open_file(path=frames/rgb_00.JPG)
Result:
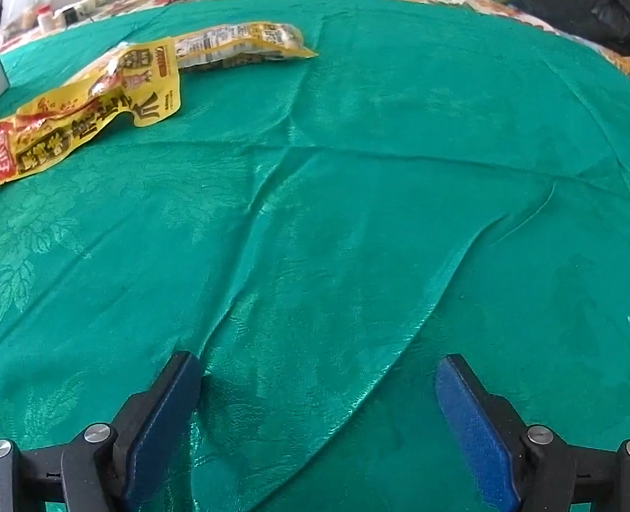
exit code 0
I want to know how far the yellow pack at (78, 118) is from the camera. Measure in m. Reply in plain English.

0.198 m, roughly.

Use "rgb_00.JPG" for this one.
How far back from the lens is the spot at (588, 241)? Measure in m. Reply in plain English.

0.151 m from the camera.

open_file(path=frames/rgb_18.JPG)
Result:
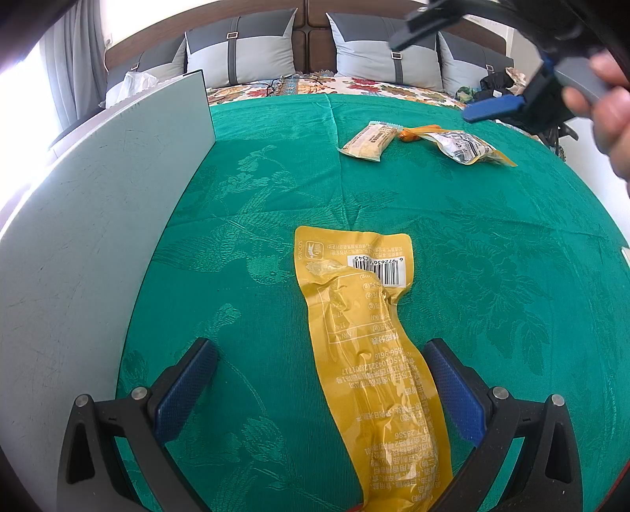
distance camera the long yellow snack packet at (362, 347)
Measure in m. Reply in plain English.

0.098 m, roughly.

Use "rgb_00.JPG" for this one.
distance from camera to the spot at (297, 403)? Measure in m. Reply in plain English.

Maybe 0.112 m.

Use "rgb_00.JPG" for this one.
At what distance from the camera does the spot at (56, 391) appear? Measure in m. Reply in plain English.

The depth is 0.109 m.

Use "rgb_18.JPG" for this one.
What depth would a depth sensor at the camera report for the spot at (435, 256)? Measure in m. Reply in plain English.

Estimated at 0.144 m.

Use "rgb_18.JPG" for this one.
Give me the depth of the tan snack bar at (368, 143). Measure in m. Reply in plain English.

It's 0.211 m away.

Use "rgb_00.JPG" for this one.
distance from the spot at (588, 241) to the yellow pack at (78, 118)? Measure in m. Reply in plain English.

0.312 m or so.

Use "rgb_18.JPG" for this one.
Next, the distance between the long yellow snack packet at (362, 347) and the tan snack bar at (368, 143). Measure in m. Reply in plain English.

About 0.196 m.

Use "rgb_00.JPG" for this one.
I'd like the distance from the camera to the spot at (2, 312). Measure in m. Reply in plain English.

Approximately 0.128 m.

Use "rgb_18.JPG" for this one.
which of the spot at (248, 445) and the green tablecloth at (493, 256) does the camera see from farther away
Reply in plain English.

The green tablecloth at (493, 256), it's more distant.

